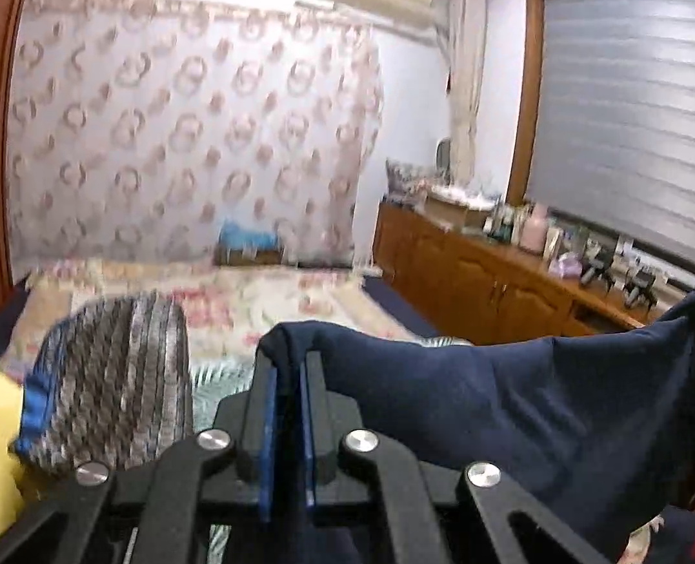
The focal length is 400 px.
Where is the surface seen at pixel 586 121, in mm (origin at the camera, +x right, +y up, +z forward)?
(1306, 810, 1703)

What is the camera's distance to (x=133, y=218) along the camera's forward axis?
6.440ft

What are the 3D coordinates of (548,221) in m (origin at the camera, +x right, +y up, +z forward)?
(1.079, 0.300, 1.893)

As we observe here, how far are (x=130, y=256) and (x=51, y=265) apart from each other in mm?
831

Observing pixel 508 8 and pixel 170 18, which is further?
pixel 508 8

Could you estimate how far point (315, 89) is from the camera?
2.154 m

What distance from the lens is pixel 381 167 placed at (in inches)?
101.28

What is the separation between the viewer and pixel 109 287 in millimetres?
1233

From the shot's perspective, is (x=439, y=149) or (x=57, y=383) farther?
(x=439, y=149)

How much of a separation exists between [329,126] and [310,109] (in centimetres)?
15.9

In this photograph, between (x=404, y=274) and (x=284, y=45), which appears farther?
(x=404, y=274)

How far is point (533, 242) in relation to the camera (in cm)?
188.1

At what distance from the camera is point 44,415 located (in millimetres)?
285

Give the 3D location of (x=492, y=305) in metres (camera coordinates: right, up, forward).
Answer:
(0.699, -0.116, 1.810)

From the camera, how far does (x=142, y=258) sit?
6.761 ft

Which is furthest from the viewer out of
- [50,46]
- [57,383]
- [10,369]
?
[50,46]

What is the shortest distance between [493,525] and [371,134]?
8.384ft

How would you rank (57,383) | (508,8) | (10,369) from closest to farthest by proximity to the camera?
1. (57,383)
2. (10,369)
3. (508,8)

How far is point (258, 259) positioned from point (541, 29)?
218.5cm

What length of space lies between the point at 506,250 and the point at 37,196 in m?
2.521

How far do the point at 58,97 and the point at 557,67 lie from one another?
9.092ft

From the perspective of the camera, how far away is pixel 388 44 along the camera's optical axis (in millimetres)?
2242

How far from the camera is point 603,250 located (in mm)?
1560
